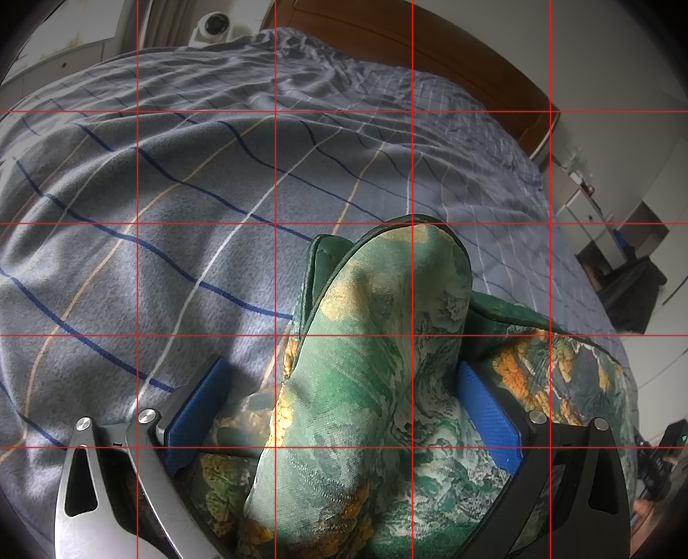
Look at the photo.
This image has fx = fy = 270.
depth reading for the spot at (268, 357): 4.0 in
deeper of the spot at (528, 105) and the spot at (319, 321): the spot at (528, 105)
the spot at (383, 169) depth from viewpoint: 9.0 in
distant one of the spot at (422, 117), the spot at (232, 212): the spot at (422, 117)
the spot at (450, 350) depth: 4.1 in
